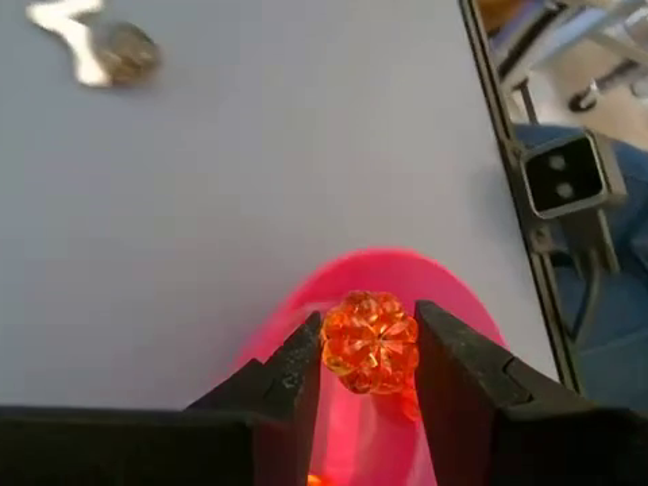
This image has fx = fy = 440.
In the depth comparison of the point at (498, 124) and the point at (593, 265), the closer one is the point at (593, 265).
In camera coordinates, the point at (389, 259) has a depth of 16.1cm.
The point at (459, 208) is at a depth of 26.2cm.
